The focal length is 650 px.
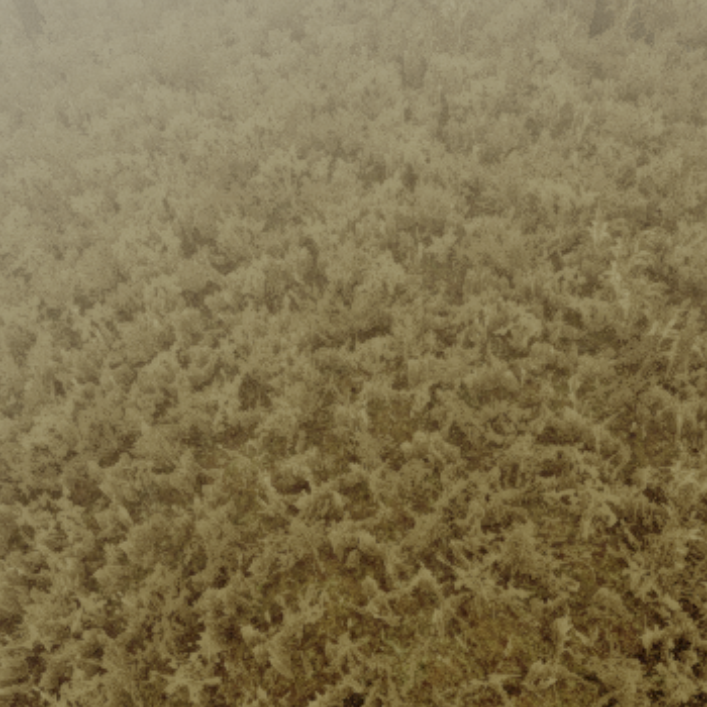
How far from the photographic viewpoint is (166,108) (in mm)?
9264

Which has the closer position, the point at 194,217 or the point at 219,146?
the point at 194,217

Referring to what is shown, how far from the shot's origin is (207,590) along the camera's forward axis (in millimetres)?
5150

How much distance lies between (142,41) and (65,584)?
8.60 meters

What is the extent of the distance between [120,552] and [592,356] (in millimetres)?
4757

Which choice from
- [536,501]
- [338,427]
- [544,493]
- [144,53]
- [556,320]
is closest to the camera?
[544,493]

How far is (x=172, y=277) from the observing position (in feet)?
23.6

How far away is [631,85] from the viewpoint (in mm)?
8076

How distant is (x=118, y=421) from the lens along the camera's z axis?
20.6 ft

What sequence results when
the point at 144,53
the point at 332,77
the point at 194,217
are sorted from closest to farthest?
the point at 194,217
the point at 332,77
the point at 144,53

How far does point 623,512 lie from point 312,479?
254 cm

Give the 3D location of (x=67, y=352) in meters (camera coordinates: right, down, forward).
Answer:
(-3.19, -0.01, 6.91)

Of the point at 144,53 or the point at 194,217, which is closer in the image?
the point at 194,217

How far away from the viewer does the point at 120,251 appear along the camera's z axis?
24.6ft

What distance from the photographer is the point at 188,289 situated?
7657 mm

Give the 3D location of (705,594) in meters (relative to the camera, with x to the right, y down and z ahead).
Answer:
(2.37, 1.64, 4.63)

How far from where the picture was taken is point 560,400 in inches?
238

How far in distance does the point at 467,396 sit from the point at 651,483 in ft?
5.45

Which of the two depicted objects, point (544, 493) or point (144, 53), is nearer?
point (544, 493)

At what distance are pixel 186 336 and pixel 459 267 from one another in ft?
10.2

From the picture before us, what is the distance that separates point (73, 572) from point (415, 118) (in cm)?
679

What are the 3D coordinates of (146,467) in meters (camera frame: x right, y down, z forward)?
(-2.01, 1.10, 6.07)

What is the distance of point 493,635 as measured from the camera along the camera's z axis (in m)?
5.02
